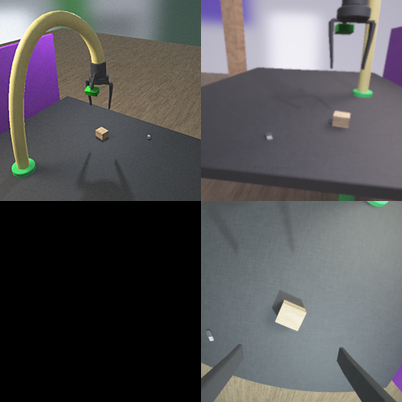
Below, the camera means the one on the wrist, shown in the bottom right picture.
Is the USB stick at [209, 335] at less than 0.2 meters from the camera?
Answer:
No
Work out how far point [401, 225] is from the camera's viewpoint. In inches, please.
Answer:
9.5 inches
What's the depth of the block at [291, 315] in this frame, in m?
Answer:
0.236 meters
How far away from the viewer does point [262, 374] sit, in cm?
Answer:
30.0 centimeters
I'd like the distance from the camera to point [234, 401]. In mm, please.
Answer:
1213 millimeters
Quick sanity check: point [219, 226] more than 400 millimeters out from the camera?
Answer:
No
